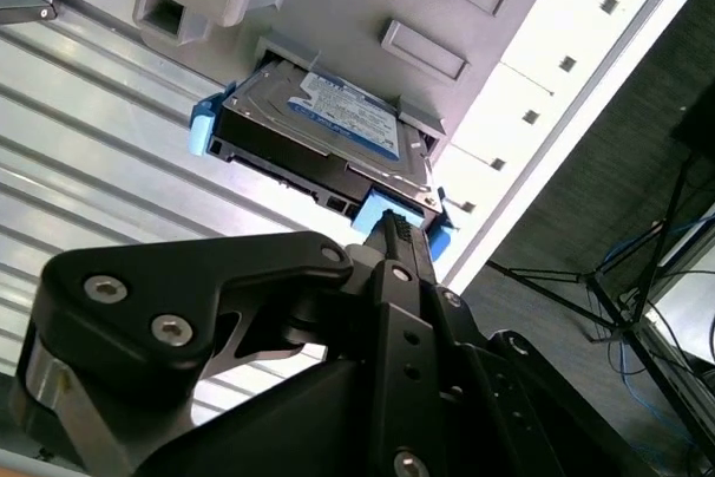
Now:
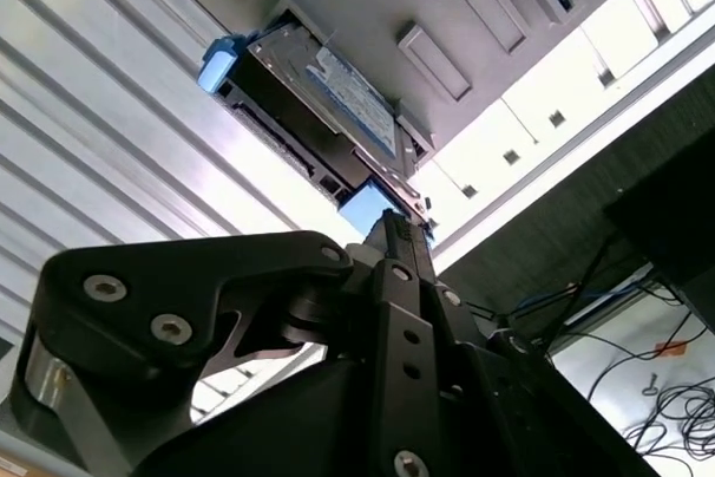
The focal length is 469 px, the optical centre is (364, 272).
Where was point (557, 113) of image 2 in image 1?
[566, 58]
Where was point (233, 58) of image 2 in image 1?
[211, 118]
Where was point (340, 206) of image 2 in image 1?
[352, 220]
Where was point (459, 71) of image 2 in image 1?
[449, 50]
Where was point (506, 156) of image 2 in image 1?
[526, 117]
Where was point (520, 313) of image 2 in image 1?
[607, 267]
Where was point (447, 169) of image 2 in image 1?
[469, 148]
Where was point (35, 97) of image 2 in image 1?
[85, 197]
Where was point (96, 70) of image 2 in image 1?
[125, 158]
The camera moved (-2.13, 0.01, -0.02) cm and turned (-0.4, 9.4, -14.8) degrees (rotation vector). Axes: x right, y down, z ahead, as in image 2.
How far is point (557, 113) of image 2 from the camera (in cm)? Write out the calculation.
In image 1: (566, 58)
Lens distortion: small
Corrected for the turn = (566, 58) rotated by (0.4, -9.4, 14.8) degrees = (526, 113)
Disparity in x = 526 - 557 = -31 px
Pixels from centre = 526 - 364 = 162 px
Depth = (focal length × move right - pixels from centre × move ahead) / disparity = (469 × (-2.13) - 162 × (-0.02)) / (-31) = (-998.97 - (-3.24)) / (-31) = -995.73 / (-31) = 32.1 cm
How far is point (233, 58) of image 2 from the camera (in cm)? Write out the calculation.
In image 1: (211, 118)
Lens distortion: small
Corrected for the turn = (211, 118) rotated by (0.4, -9.4, 14.8) degrees = (170, 58)
Disparity in x = 170 - 233 = -63 px
Pixels from centre = 170 - 364 = -194 px
Depth = (focal length × move right - pixels from centre × move ahead) / disparity = (469 × (-2.13) - (-194) × (-0.02)) / (-63) = (-998.97 - 3.88) / (-63) = -1002.85 / (-63) = 15.9 cm
